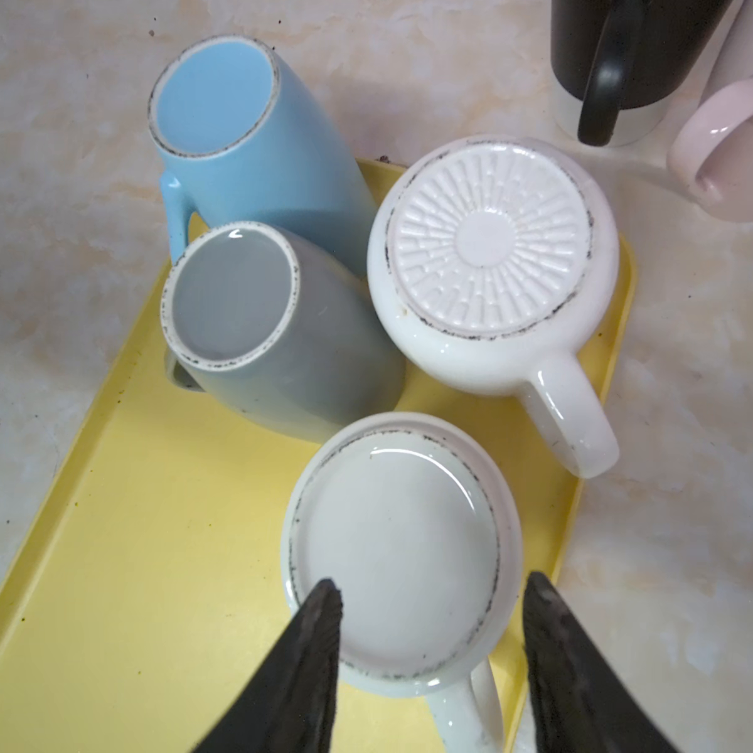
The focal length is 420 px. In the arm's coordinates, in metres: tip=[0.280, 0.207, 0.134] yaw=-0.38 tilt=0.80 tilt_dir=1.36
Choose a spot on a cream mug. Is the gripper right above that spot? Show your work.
Cream mug: pixel (403, 548)
Where the gripper would land: (445, 572)
Offset right in the image: about -0.013 m
Offset up in the image: about 0.007 m
Image right, in the arm's axes = (cos(yaw), sin(yaw)) = (cos(-0.38), sin(-0.38)) = (0.929, -0.371)
Image up, in the arm's axes = (-sin(yaw), cos(yaw)) = (0.371, 0.929)
Move = offset right * image right + offset up * image up = -0.013 * (0.929, -0.371) + 0.007 * (0.371, 0.929) = (-0.009, 0.011) m
Goal = tip + move = (0.280, 0.207) + (-0.009, 0.011) = (0.271, 0.218) m
Length of the move = sqrt((-0.009)^2 + 0.011^2) = 0.014 m
Lined up (within 0.02 m)? 0.014 < 0.02, so yes
